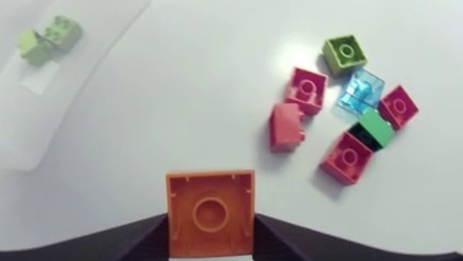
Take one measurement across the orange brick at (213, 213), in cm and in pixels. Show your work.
Actual size ≈ 3.1 cm
Edges: (166, 215), (254, 212)
Size in pixels = √((254 − 166)² + (215 − 212)²) = 88 px
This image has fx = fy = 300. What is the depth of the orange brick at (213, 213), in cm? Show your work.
Distance from the camera = focal length × actual size ÷ size in pixels = 300 × 3.1 ÷ 88 = 10.6 cm
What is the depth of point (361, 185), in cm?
23.0
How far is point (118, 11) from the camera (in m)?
0.26
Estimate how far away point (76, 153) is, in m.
0.25
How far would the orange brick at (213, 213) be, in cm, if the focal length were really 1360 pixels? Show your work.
Distance from the camera = focal length × actual size ÷ size in pixels = 1360 × 3.1 ÷ 88 = 47.9 cm
